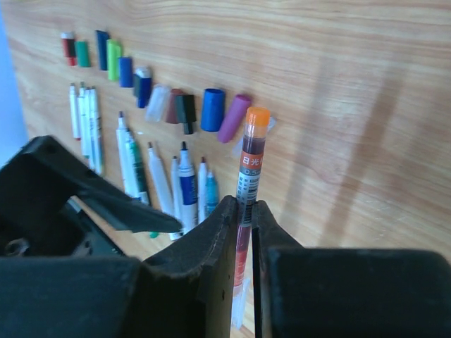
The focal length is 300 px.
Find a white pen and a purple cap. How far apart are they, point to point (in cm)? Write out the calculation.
White pen: at (74, 105), depth ≈ 43.3 cm
Purple cap: at (225, 133), depth ≈ 22.7 cm
Difference across the image ≈ 24.8 cm
Depth difference = 43.3 - 22.7 = 20.6 cm
Straight-line distance = sqrt(difference across the image^2 + depth difference^2) = sqrt(24.8^2 + 20.6^2) = 32.2 cm
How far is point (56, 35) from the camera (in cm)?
43.0
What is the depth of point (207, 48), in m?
0.232
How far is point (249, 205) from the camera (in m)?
0.144
